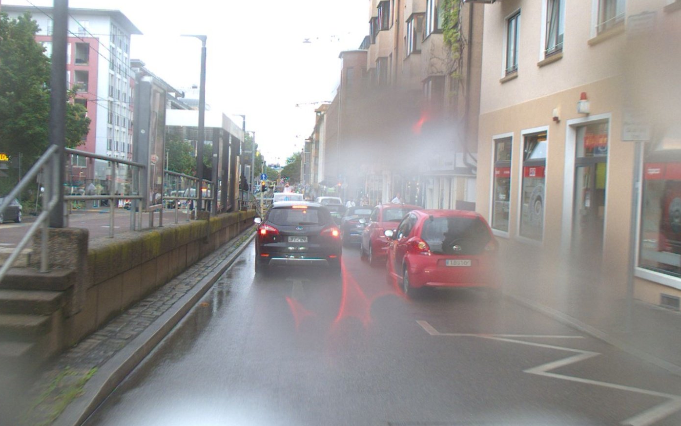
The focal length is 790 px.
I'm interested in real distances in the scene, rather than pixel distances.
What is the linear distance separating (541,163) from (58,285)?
1401 cm

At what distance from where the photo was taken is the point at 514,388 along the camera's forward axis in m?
6.91

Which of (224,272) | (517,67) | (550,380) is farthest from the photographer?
(517,67)

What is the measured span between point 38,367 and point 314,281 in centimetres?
963

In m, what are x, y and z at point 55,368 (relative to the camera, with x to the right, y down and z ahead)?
(-2.32, 1.21, 6.36)

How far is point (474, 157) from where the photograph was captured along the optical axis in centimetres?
2718

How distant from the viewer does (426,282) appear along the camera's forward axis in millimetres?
12853

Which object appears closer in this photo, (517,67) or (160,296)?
(160,296)

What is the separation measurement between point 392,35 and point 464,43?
1992cm

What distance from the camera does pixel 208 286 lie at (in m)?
13.3

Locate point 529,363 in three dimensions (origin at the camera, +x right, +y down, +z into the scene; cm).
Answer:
(191, 145, 809)

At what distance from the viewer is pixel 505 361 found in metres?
8.13

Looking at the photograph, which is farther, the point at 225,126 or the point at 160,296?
the point at 225,126

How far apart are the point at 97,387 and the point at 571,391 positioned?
3891 millimetres

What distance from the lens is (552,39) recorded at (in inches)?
721

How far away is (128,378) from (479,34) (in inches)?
886

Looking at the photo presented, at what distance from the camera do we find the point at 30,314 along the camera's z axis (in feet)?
20.1

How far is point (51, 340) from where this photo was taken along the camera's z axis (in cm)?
636

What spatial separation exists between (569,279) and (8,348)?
1263 cm

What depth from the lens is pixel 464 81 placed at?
27.0 meters

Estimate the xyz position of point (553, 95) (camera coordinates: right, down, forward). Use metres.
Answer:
(4.70, -2.48, 17.53)

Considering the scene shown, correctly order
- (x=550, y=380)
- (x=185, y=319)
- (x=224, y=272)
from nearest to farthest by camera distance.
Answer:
(x=550, y=380)
(x=185, y=319)
(x=224, y=272)

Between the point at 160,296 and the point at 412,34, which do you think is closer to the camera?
the point at 160,296
